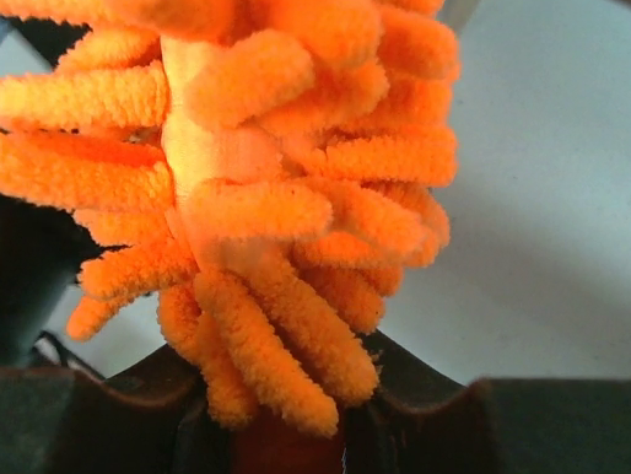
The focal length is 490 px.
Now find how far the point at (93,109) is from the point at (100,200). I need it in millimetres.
13 millimetres
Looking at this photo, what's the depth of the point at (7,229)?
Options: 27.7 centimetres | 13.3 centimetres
13.3 centimetres
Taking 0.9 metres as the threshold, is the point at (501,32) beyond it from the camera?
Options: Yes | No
No
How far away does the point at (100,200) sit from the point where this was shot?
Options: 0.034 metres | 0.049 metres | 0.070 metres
0.070 metres
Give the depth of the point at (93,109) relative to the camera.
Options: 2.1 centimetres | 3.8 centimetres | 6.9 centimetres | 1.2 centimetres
6.9 centimetres
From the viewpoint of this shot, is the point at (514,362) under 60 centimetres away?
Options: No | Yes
Yes
